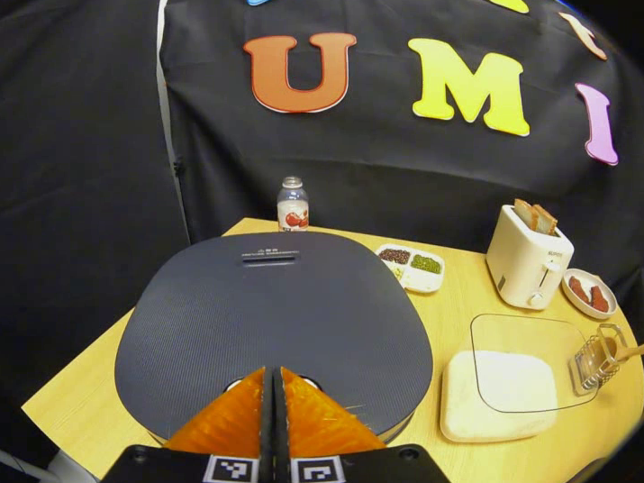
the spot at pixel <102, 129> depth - 57.0 cm
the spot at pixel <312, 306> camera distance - 18.5 cm
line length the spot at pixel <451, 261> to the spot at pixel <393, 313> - 51.0 cm
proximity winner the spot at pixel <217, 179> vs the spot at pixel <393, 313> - the spot at pixel <393, 313>
